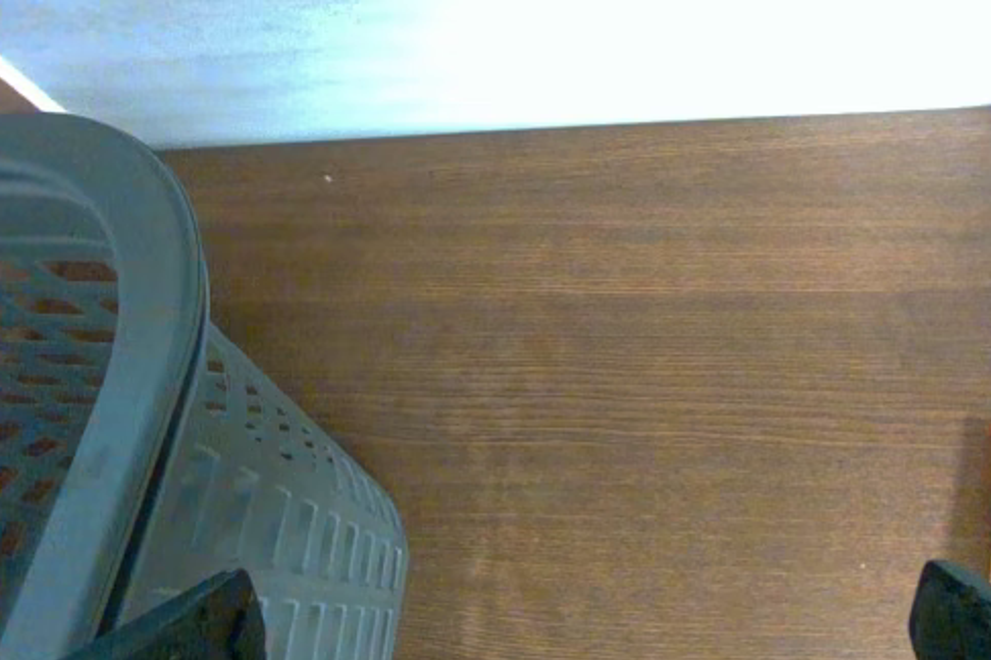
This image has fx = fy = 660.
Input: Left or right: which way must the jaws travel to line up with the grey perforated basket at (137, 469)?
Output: Left
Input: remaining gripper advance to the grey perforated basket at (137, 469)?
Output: Approximately 4.5 centimeters
